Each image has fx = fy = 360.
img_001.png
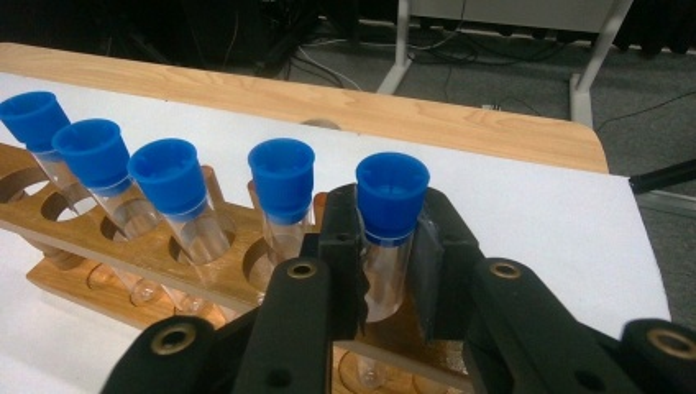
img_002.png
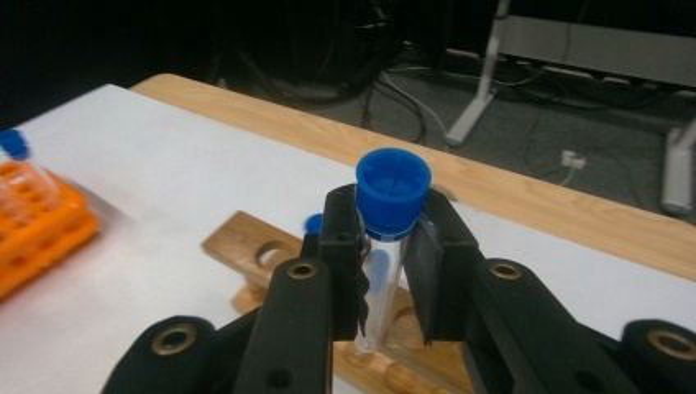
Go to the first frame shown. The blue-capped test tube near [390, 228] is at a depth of 7 centimetres.
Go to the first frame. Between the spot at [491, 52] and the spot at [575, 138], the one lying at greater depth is the spot at [491, 52].
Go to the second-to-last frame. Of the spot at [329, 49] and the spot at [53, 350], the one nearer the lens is the spot at [53, 350].
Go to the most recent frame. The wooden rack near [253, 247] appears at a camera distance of 22 centimetres.
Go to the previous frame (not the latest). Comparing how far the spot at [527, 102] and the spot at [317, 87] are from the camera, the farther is the spot at [527, 102].
